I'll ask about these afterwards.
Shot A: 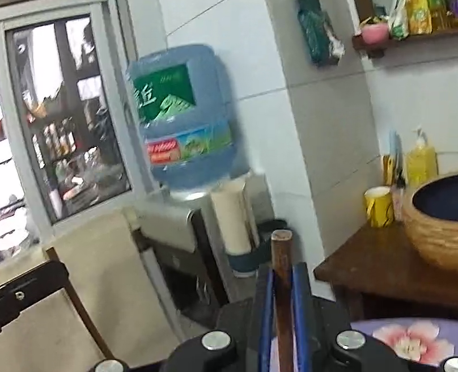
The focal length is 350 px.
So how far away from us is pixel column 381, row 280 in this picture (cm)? 75.5 cm
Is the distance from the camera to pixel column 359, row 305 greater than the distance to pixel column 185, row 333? no
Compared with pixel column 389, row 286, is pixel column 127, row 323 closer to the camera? no
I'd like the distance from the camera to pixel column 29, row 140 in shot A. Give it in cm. 95.6 cm
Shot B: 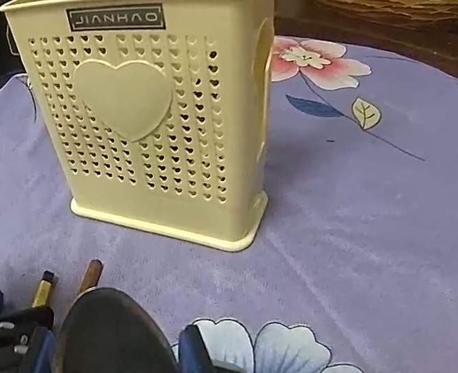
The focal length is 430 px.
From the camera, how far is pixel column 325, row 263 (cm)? 25.1 cm
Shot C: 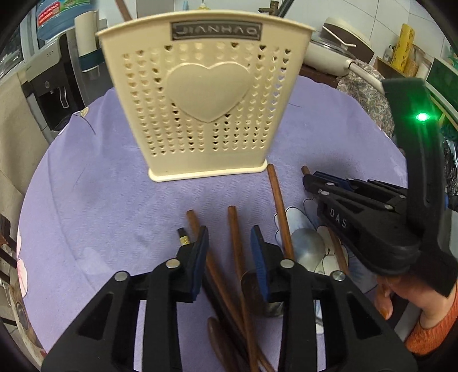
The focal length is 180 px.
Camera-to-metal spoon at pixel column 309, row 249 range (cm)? 14.5 cm
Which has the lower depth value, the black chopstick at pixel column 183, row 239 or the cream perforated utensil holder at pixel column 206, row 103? the cream perforated utensil holder
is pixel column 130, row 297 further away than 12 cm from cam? no
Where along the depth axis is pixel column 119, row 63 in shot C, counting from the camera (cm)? 7.3 cm
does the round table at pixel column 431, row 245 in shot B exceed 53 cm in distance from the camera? no
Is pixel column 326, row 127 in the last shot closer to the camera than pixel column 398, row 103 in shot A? yes
